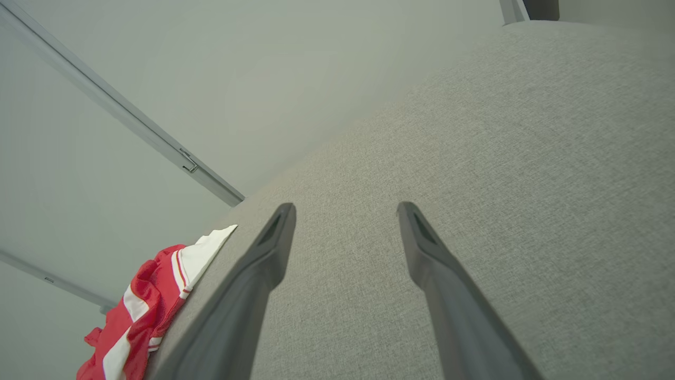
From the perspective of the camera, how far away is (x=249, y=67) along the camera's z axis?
629mm

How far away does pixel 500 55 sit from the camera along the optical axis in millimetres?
325

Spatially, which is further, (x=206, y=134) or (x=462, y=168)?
(x=206, y=134)

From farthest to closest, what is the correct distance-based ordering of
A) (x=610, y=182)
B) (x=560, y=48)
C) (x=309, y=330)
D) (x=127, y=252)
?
(x=127, y=252) → (x=560, y=48) → (x=309, y=330) → (x=610, y=182)

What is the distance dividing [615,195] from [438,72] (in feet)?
0.974

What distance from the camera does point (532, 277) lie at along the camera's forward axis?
0.158 m

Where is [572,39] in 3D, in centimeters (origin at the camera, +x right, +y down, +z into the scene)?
(25.6, -16.1, 27.0)

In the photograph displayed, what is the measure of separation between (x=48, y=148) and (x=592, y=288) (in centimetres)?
109.9

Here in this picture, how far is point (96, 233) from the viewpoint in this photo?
88.1 cm

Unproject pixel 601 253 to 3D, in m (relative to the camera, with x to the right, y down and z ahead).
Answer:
(0.153, 0.038, 0.144)

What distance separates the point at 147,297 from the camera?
0.391 metres

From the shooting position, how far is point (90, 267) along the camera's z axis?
0.975 metres

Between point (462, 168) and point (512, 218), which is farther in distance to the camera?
point (462, 168)

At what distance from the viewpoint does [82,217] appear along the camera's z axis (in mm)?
837

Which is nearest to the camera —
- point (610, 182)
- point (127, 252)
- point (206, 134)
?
point (610, 182)

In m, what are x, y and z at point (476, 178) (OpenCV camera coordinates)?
(0.118, -0.008, 0.220)

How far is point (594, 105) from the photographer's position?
0.201 metres

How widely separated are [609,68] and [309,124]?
23.86 inches

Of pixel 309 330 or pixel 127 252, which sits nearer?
pixel 309 330

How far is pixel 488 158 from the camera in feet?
0.745

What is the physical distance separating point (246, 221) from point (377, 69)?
0.492m

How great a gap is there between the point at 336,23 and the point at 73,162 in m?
0.827

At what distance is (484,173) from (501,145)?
34mm
